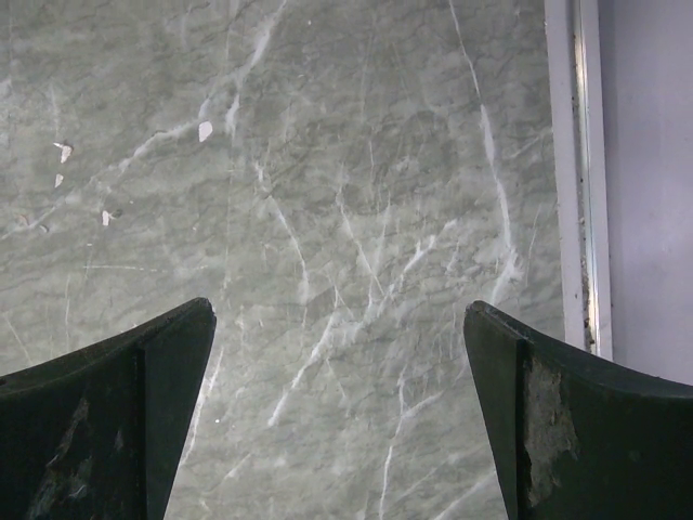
farther item, pixel (x=345, y=379) vs pixel (x=179, y=33): pixel (x=345, y=379)
viewer distance to pixel (x=583, y=321) (centimetres): 27.1
pixel (x=64, y=178) z distance from camera (centimetres): 23.4
distance from camera to pixel (x=430, y=115) (centimetres): 23.8
measured distance pixel (x=64, y=178) to pixel (x=242, y=464) (centimetres): 19.9
pixel (x=242, y=464) depth (centimetres): 26.7
pixel (x=430, y=115) to pixel (x=613, y=167) dist (centimetres): 12.7
pixel (x=613, y=167) depth value (centimetres): 26.7
